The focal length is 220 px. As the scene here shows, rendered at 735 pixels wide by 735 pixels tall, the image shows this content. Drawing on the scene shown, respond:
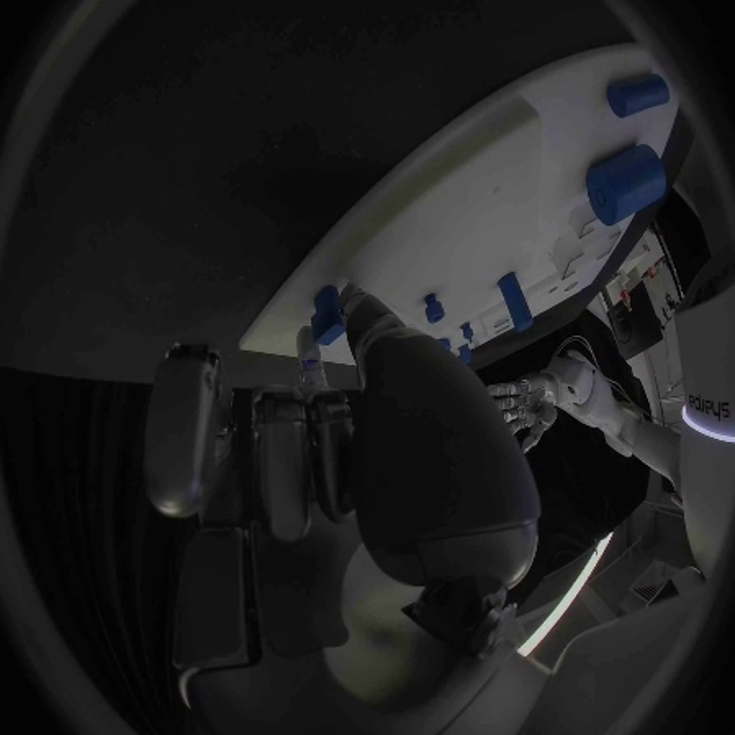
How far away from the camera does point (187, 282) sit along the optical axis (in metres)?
0.099

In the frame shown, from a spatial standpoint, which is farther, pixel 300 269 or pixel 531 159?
pixel 300 269

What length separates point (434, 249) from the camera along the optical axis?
0.110 meters

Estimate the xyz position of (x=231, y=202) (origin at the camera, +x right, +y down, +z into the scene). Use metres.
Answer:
(-0.060, -0.059, 0.076)

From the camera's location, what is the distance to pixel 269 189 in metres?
0.078

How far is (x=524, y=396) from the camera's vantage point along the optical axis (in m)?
0.399

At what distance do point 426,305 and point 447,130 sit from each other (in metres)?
0.105

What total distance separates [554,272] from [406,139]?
247 millimetres

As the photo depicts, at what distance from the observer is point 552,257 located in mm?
169

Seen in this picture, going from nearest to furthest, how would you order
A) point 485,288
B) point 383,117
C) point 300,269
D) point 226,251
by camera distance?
point 383,117
point 226,251
point 300,269
point 485,288

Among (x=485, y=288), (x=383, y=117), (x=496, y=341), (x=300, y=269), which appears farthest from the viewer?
(x=496, y=341)

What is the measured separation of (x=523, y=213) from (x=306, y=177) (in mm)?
116

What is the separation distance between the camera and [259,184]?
0.245 ft

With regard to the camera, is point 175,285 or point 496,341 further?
point 496,341

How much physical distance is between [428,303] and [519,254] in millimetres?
77

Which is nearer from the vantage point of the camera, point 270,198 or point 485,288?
point 270,198

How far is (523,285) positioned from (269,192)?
26.1 cm

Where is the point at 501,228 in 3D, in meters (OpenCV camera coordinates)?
(0.078, -0.064, 0.104)

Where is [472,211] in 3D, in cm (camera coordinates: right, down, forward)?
(5.2, -6.1, 9.0)

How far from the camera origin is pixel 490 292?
0.171m

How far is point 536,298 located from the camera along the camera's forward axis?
235 mm

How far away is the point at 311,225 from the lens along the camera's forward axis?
0.102m

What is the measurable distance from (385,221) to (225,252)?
0.276ft
